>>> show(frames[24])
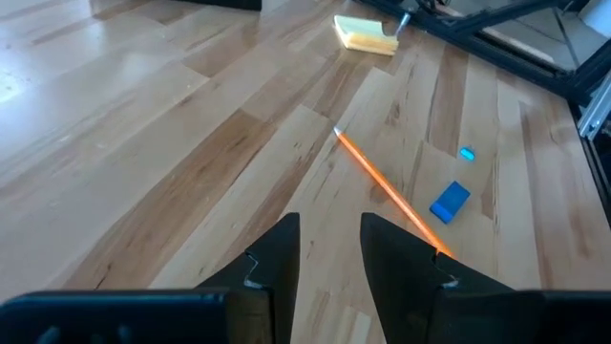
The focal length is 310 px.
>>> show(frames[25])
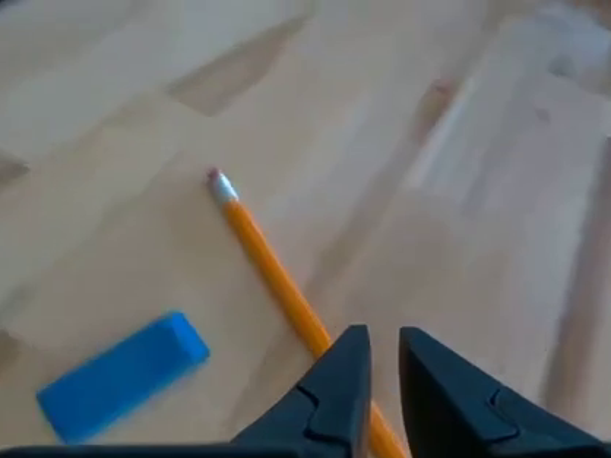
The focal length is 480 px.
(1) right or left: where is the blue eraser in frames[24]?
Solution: Right.
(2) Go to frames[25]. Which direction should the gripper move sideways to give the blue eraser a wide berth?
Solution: Right.
